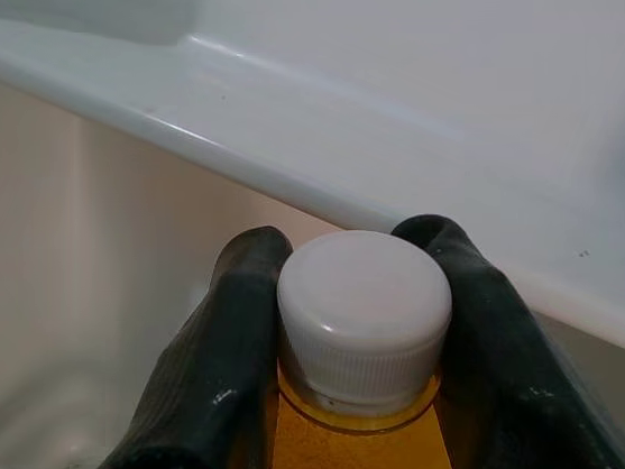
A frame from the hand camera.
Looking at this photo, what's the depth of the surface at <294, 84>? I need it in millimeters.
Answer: 153
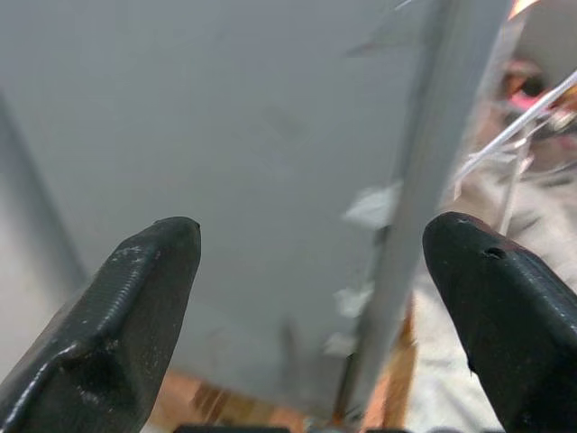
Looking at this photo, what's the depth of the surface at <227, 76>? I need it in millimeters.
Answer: 288
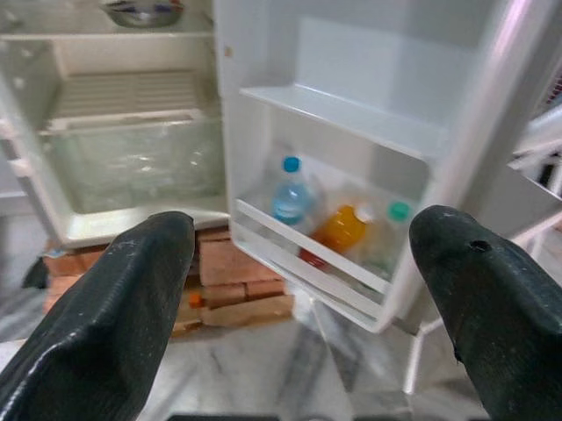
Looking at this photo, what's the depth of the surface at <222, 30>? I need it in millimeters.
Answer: 512
